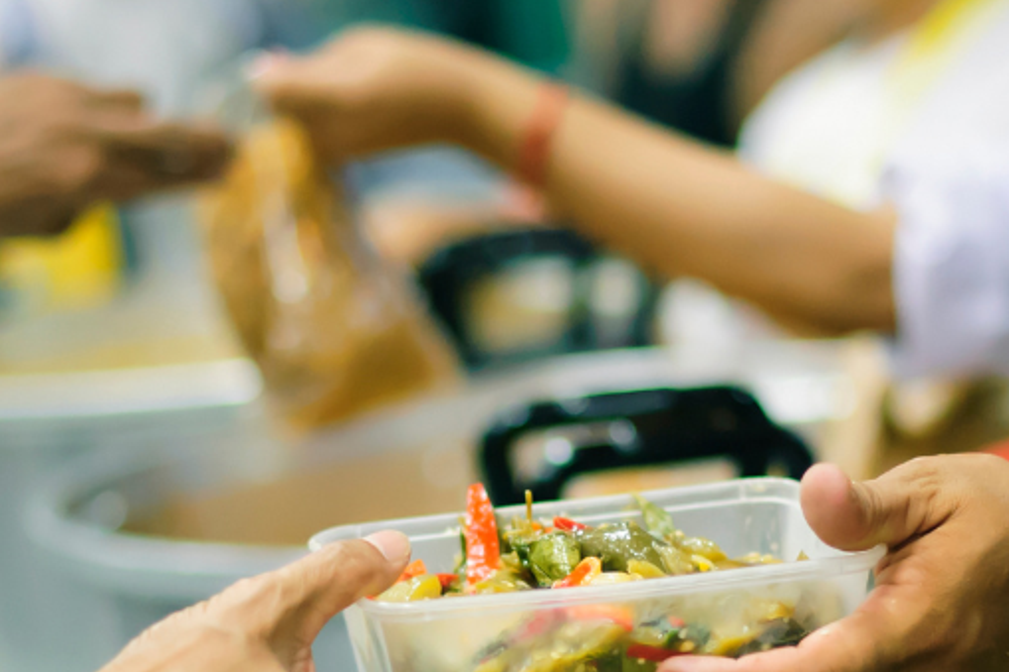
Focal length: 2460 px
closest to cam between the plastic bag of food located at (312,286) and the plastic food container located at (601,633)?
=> the plastic food container
